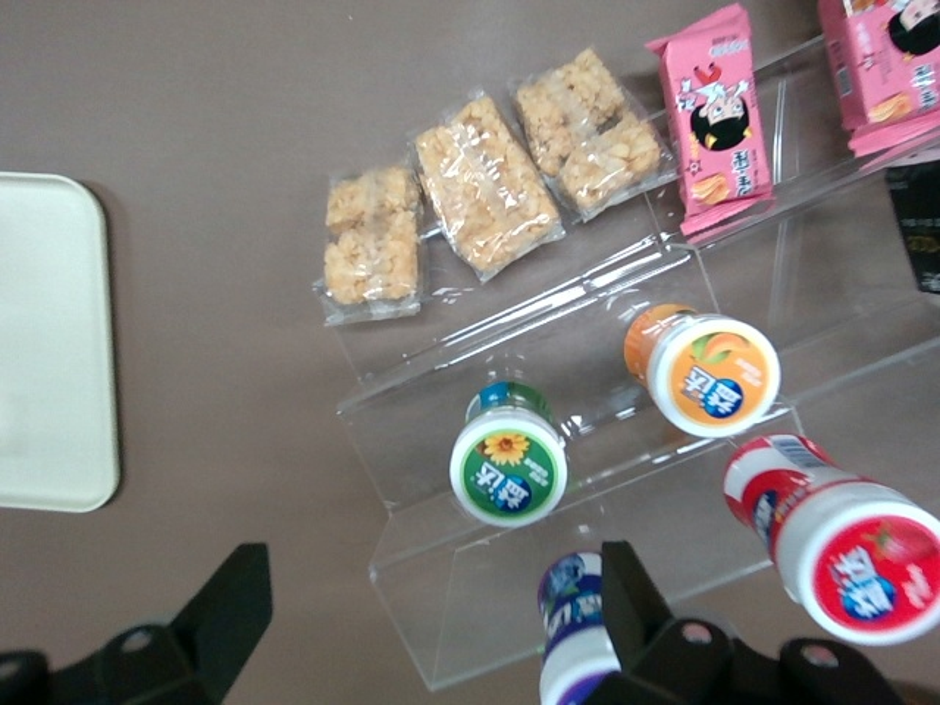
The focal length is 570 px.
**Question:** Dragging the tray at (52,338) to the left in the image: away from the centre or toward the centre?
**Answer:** away from the centre

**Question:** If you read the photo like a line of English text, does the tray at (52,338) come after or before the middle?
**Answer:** before

